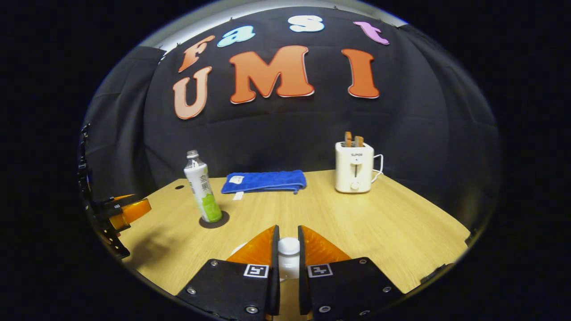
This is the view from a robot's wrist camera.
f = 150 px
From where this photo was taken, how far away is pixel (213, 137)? Roughly 64.4 centimetres
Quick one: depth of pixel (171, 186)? Roughly 61.8 centimetres
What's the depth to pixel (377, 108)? Roughly 54.1 centimetres
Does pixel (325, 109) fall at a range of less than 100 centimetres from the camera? Yep
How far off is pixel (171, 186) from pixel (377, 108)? Roughly 118.1 centimetres
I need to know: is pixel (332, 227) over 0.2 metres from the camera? Yep
